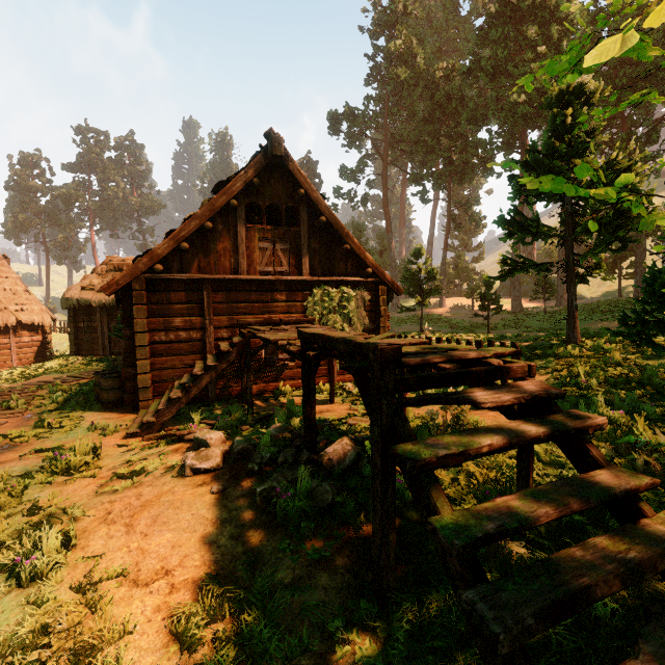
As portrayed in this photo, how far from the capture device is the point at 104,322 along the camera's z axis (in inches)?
824

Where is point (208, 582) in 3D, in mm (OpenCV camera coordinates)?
(-1069, 2152, 2863)

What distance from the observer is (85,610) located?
274 cm

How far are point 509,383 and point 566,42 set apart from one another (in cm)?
3807

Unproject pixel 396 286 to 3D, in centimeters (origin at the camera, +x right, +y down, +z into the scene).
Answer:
(235, -170, 1224)

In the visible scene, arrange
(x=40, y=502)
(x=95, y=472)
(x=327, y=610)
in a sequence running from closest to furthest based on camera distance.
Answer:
(x=327, y=610) → (x=40, y=502) → (x=95, y=472)

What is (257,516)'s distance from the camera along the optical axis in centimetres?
367

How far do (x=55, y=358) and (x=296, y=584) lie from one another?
2456 cm

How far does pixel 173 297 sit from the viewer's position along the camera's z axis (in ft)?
30.7

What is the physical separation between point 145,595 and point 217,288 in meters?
8.05

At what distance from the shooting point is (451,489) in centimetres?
367

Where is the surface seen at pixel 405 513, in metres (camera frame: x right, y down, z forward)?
(0.78, 1.92, 3.52)

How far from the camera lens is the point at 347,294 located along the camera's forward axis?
11.6 m

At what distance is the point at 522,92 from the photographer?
25.8 metres

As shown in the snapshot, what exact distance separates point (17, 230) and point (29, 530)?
8075 cm

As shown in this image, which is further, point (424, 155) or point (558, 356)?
point (424, 155)

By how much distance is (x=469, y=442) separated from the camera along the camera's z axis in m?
2.13

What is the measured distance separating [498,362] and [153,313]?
8923 millimetres

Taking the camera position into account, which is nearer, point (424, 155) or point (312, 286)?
point (312, 286)

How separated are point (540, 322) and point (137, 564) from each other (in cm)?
2905

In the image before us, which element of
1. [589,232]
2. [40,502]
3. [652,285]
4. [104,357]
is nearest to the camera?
[40,502]

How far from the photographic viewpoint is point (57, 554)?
3248mm

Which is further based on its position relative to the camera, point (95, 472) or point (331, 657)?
point (95, 472)
